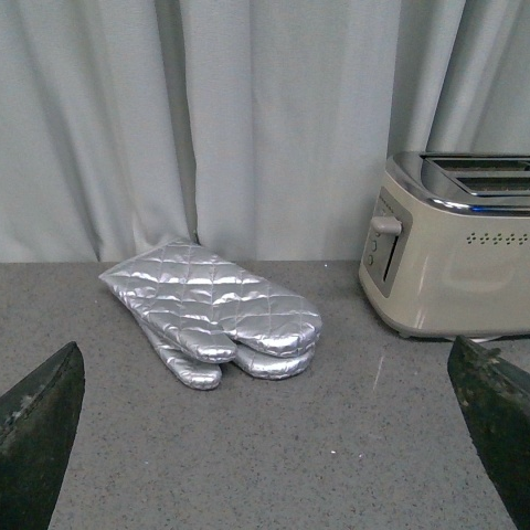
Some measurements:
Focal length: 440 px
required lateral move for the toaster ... right
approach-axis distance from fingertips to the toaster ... 32.4 cm
